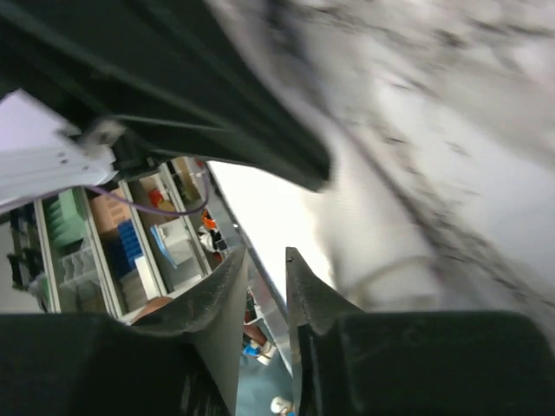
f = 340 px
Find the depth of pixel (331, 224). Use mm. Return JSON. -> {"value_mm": 162}
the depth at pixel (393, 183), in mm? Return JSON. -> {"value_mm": 101}
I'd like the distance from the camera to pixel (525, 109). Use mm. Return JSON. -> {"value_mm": 56}
